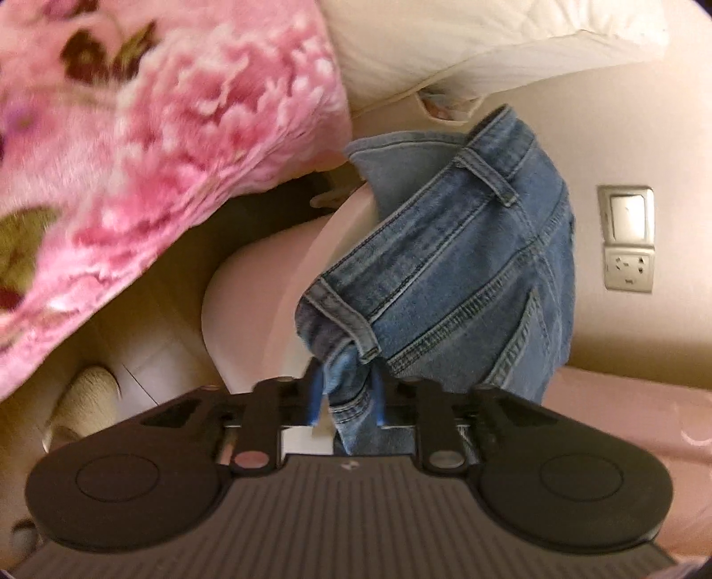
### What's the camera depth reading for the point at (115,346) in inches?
About 22.9 in.

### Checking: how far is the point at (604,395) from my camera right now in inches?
About 16.4 in.

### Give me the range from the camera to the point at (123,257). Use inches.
About 7.7 in.

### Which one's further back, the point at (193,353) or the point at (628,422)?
The point at (193,353).

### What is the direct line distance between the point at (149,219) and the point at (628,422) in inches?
About 25.0 in.

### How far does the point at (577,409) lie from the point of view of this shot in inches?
About 17.4 in.

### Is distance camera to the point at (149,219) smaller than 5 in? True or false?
False.

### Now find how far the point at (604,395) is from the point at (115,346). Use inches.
About 36.5 in.

